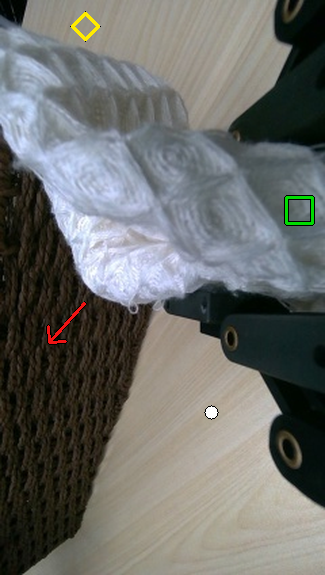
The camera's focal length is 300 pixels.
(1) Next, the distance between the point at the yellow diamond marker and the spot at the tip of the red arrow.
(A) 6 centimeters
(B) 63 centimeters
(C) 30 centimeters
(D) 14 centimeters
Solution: C
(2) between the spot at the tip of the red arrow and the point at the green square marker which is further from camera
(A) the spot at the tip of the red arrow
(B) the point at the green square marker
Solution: A
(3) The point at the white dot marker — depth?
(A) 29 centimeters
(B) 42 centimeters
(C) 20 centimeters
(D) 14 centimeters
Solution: C
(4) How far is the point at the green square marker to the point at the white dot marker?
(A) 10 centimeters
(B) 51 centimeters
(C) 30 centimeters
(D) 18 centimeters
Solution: D
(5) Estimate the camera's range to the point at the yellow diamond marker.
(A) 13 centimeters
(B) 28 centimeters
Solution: B
